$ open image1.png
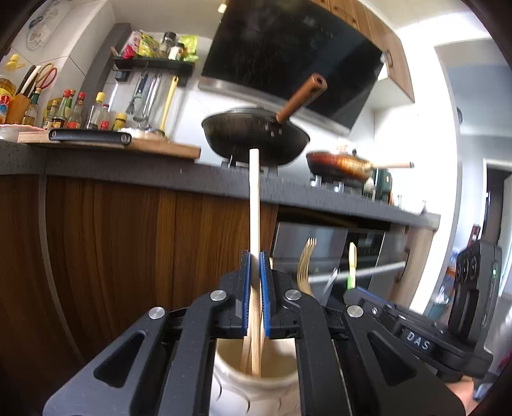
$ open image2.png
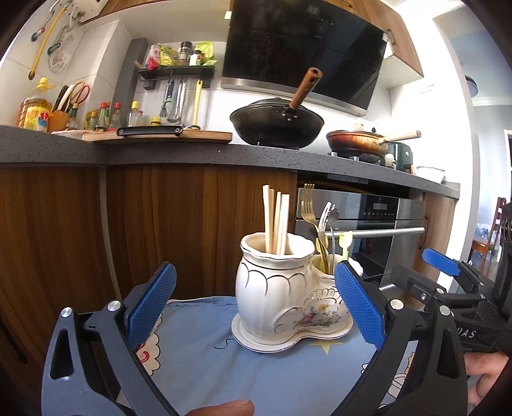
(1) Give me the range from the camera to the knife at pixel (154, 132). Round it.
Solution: 29 centimeters
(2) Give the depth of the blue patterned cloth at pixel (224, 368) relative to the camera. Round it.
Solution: 18 centimeters
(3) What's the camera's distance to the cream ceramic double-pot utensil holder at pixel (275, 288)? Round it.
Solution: 19 centimeters
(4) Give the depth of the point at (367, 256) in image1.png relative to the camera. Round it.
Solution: 50 centimeters
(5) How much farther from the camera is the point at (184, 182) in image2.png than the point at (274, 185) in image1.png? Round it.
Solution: 8 centimeters
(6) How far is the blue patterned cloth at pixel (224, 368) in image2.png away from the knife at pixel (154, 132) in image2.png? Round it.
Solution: 37 centimeters
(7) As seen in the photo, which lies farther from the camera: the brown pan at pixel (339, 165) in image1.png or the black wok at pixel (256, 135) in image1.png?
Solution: the brown pan
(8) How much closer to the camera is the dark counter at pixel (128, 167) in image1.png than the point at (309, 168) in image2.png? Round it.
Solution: 18 centimeters
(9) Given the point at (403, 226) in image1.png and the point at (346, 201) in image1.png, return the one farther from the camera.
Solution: the point at (403, 226) in image1.png
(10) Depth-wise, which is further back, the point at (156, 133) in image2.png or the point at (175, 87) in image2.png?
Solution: the point at (175, 87) in image2.png
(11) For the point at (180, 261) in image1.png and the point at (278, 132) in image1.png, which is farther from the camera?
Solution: the point at (278, 132) in image1.png
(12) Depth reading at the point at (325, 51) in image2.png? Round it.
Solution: 73 centimeters
